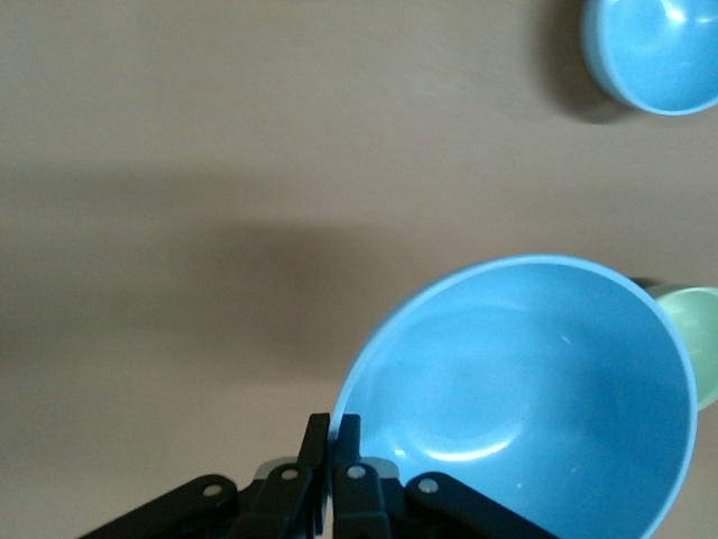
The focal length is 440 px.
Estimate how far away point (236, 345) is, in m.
0.376
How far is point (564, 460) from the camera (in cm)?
17.1
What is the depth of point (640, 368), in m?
0.154
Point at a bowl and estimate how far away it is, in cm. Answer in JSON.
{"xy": [530, 376], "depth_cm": 17.6}
